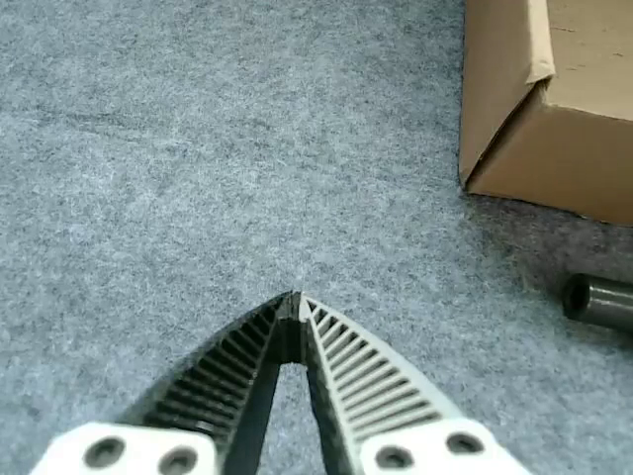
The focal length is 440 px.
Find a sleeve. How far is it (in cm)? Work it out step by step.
Location: (598, 300)
Opposite edges: (594, 323), (605, 278)
Span in the image = √((605 − 594)² + (323 − 278)²) = 46 px
Real span ≈ 1.7 cm
Depth = focal length × real span ÷ span in the image = 440 × 1.7 ÷ 46 = 16.3 cm
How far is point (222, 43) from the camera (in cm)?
21.6
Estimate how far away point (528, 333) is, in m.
0.166
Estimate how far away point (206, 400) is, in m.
0.084
